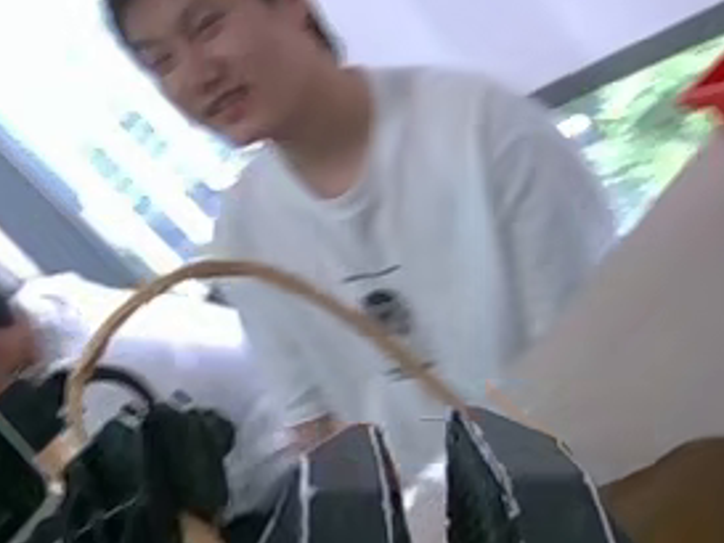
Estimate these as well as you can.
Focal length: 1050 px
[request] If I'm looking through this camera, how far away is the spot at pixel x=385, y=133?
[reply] 93.8 cm from the camera.
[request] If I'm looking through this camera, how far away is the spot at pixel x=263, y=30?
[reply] 90.3 cm from the camera.
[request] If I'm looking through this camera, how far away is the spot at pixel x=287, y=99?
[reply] 92.2 cm from the camera.
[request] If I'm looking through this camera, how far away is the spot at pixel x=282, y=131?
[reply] 93.8 cm from the camera.
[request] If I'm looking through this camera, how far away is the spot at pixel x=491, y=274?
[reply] 90.7 cm from the camera.
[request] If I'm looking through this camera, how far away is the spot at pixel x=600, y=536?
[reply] 7.5 cm from the camera.
